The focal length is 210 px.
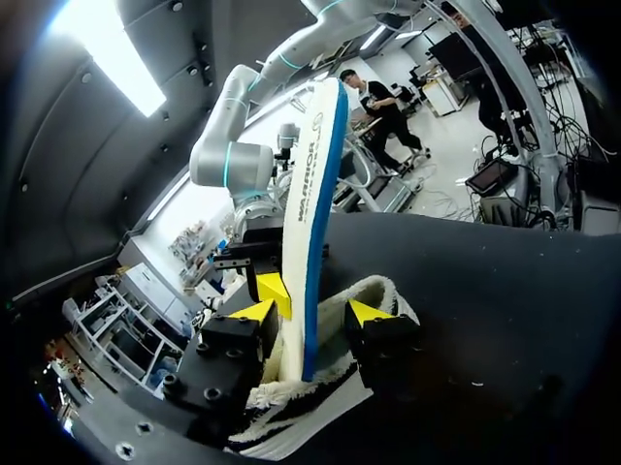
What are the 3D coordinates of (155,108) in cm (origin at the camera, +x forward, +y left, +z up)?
(141.3, 166.3, 126.4)

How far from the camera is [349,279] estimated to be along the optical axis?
26.0 centimetres

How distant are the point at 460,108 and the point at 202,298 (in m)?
5.83

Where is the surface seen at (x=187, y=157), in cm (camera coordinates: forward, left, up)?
(381.9, 281.5, 159.4)

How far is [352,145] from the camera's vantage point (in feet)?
5.53

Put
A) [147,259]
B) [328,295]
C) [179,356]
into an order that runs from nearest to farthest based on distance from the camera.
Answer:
[328,295] < [179,356] < [147,259]

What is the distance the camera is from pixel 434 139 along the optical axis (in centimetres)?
241.4

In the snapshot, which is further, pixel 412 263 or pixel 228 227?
pixel 228 227

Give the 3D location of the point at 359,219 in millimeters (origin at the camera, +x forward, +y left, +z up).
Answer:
(380, -88, 16)

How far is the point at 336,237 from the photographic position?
15.45 inches

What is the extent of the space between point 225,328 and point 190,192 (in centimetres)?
514.0

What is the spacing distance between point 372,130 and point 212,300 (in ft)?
7.64

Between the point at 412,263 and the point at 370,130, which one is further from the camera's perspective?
the point at 370,130

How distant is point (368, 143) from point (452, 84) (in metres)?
2.66

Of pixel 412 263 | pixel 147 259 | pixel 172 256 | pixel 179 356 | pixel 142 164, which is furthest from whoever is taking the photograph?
pixel 172 256

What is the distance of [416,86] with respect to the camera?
4478 mm

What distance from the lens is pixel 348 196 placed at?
7.057ft

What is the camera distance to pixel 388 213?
318 mm

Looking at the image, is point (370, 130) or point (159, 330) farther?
point (159, 330)

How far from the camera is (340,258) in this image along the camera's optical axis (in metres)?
0.32

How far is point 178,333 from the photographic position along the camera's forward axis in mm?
2816

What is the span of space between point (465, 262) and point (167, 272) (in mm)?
5157

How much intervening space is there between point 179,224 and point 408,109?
671.3 centimetres
